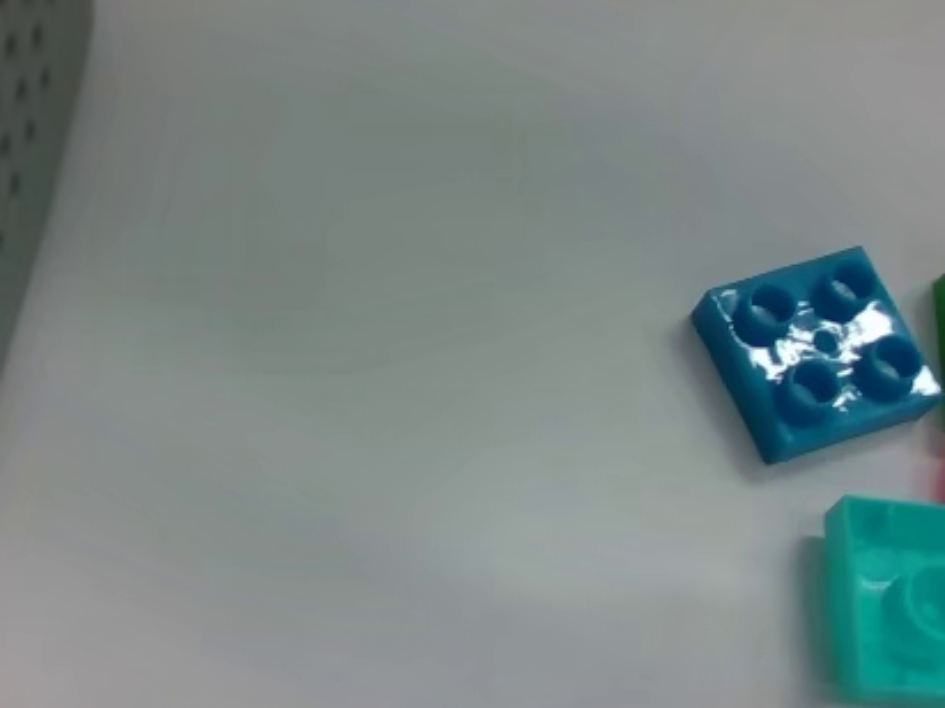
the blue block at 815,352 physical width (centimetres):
3
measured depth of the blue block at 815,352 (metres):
0.24
